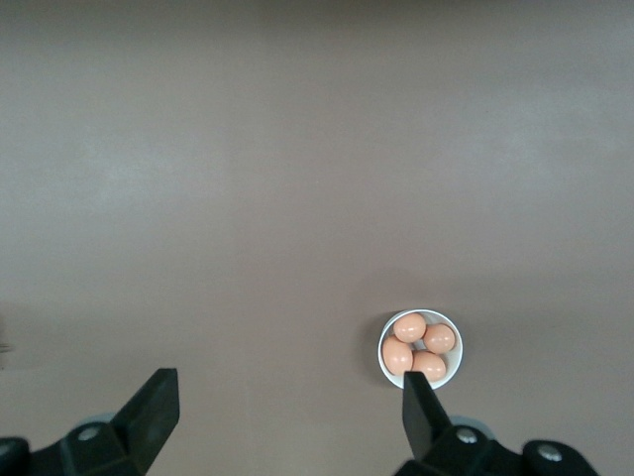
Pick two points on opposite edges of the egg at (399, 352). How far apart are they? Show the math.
True span: about 4.0 cm
Edge pixels: (383, 361), (409, 348)
Apparent span = sqrt((409 - 383)^2 + (361 - 348)^2) = 29 px
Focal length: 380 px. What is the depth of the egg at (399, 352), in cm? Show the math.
Depth = focal length * true span / apparent span = 380 * 4.0 / 29 = 52.4 cm
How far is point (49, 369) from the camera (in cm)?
57.4
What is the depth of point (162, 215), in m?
0.56
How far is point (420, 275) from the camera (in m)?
0.57
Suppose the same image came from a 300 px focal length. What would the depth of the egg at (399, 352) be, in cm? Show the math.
Depth = focal length * true span / apparent span = 300 * 4.0 / 29 = 41.4 cm
